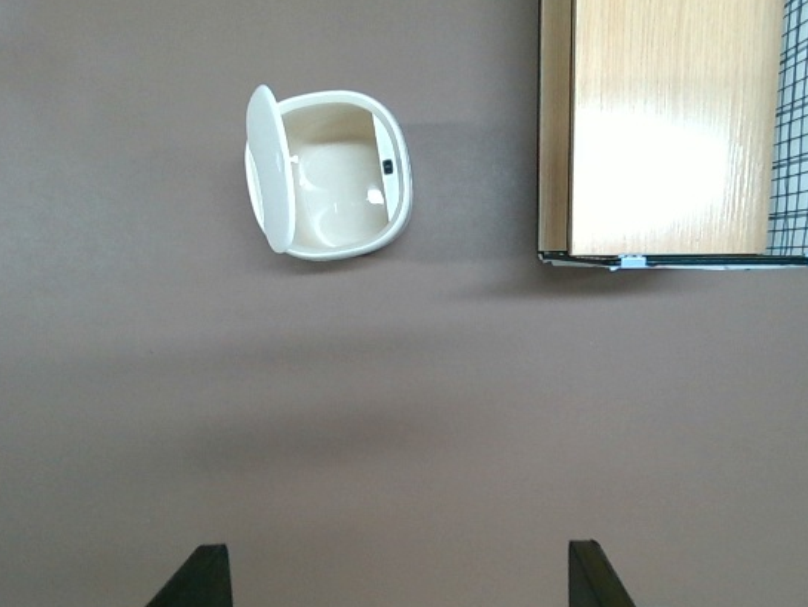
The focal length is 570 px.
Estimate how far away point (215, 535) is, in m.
0.653
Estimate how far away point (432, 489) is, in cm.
64.5
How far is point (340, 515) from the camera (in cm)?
64.9
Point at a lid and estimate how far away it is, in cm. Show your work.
Pixel: (267, 147)
Endpoints: (258, 88), (279, 252)
Size in the image = sqrt((279 - 258)^2 + (252 - 88)^2) = 165 px
Physical size: about 11.8 cm
Distance from the camera = focal length * physical size / size in the image = 570 * 11.8 / 165 = 40.8 cm
